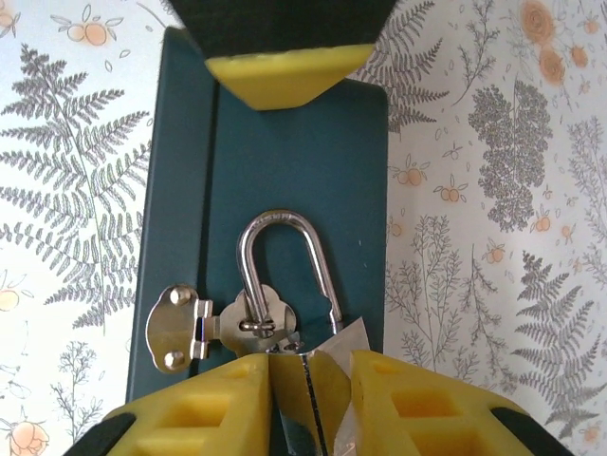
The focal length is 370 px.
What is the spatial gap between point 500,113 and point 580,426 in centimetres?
27.1

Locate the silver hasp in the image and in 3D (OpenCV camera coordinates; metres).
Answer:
[185,328], at (-0.032, 0.027, 0.098)

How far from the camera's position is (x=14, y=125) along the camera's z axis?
0.649 feet

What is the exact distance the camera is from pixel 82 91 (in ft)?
0.69

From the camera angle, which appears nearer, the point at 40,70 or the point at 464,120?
the point at 40,70

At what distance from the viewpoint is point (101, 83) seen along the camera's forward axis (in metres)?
0.21

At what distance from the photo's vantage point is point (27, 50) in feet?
0.66

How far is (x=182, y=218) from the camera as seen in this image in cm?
10.3

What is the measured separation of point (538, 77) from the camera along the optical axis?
323 mm

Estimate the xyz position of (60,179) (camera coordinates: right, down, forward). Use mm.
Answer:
(-136, -27, 203)

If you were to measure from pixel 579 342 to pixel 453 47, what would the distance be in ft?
0.89

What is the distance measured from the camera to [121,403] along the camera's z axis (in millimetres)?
204

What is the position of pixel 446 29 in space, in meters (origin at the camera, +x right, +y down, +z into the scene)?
(0.112, -0.158, 0.294)

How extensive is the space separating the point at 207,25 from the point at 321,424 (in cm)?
8.7

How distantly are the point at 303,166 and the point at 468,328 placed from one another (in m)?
0.23

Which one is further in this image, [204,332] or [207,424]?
[204,332]

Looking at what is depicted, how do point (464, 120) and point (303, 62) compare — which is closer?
point (303, 62)

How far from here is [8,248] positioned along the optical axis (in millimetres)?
193
